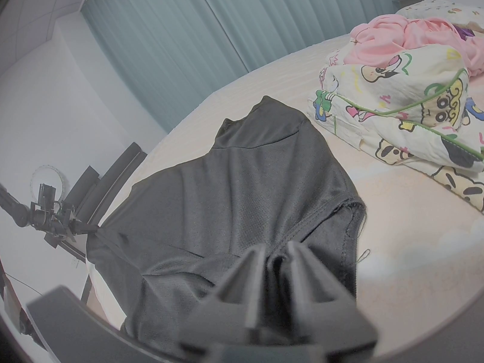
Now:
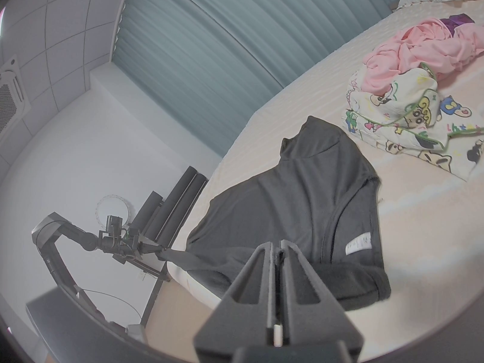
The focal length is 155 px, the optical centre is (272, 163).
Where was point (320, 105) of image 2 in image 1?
[283, 88]
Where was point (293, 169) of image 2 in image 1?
[225, 162]
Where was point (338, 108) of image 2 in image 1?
[304, 92]
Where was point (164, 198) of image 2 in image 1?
[100, 176]
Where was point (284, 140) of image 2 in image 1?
[226, 121]
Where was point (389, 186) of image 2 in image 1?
[381, 225]
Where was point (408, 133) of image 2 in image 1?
[427, 132]
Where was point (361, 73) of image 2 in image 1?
[346, 50]
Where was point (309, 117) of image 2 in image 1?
[265, 98]
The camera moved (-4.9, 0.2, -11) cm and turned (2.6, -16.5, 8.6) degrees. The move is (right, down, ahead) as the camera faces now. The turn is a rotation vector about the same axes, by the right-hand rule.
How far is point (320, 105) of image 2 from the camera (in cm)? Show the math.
Match in image 1: (283, 88)
Lens distortion: small
Without the rotation = (283, 88) rotated by (-2.6, 16.5, -8.6) degrees = (318, 89)
Disparity in y = 89 − 105 = -16 px
Pixels from centre = 89 − 163 = -74 px
Depth = (focal length × move down − pixels from centre × move ahead) / disparity = (155 × 0.2 − (-74) × (-11)) / (-16) = (31 − 814) / (-16) = -783 / (-16) = 48.9 cm
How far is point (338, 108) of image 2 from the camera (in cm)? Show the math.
Match in image 1: (304, 92)
Lens distortion: too large to triangulate
Depth ≈ 39.3 cm
